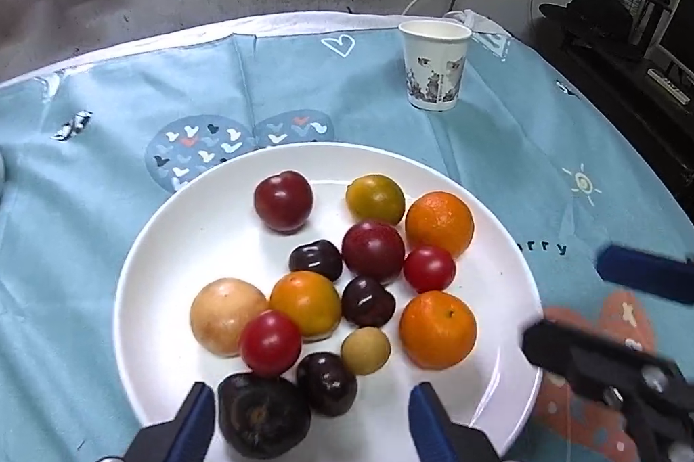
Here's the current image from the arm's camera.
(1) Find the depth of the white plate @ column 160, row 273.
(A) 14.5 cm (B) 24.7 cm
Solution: (B) 24.7 cm
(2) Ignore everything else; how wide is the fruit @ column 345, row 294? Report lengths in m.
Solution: 0.031 m
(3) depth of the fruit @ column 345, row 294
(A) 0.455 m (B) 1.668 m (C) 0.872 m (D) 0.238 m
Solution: (D) 0.238 m
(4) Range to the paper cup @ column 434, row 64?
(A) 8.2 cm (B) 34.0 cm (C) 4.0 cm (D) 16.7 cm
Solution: (B) 34.0 cm
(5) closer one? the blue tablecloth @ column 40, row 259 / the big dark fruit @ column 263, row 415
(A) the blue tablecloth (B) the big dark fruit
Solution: (B) the big dark fruit
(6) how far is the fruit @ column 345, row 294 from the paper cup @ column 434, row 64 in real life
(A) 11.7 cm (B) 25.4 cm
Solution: (B) 25.4 cm
